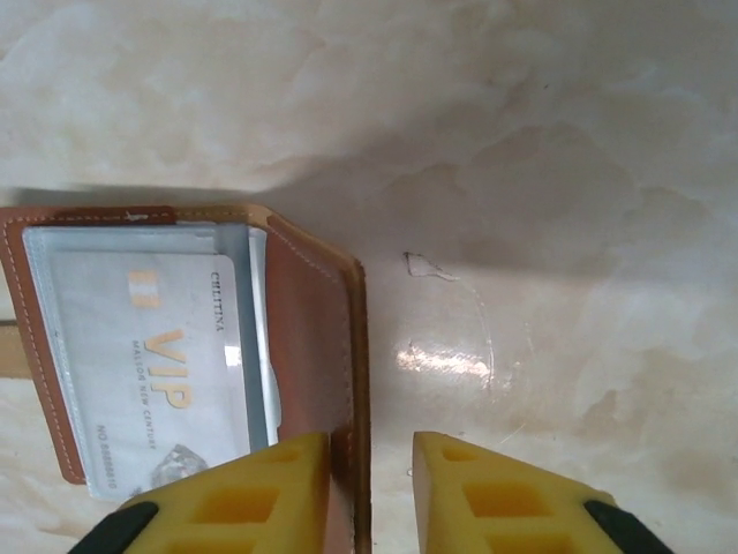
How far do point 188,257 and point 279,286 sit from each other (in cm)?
3.0

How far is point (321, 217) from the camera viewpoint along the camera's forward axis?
0.445 ft

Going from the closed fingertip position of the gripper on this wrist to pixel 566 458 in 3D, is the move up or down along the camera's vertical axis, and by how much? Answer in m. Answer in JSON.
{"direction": "down", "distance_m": 0.025}

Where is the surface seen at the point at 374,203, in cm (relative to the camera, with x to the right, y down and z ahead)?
(0.1, -2.3, 13.3)

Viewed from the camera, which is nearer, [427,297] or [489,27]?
[489,27]

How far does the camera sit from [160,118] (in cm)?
13.1

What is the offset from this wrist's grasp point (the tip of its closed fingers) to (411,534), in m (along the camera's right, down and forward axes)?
(0.015, 0.060, 0.077)

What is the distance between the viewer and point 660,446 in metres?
0.148

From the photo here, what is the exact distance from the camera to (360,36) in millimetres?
119

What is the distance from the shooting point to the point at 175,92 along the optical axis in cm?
12.8

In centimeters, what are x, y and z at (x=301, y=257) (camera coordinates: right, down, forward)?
(-1.5, -0.5, 10.0)

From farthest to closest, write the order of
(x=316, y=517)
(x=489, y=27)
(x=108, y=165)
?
1. (x=108, y=165)
2. (x=489, y=27)
3. (x=316, y=517)

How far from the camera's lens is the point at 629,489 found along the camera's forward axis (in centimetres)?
15.4

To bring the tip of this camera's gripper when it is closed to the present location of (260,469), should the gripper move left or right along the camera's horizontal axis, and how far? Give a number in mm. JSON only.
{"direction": "left", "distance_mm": 18}

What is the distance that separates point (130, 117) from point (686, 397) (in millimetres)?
191

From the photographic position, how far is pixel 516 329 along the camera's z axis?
141 millimetres

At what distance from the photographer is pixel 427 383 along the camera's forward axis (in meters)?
0.150

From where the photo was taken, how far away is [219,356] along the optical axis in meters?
0.138

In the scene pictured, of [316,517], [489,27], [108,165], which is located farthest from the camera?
[108,165]

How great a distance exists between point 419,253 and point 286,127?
0.053 m

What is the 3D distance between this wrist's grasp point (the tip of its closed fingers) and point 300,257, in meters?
0.044

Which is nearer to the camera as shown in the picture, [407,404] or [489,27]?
[489,27]

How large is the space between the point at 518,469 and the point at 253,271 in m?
0.088

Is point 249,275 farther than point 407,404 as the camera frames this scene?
No

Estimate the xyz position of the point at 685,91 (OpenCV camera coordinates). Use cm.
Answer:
(8.2, -4.9, 11.6)

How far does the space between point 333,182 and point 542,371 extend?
3.46 inches
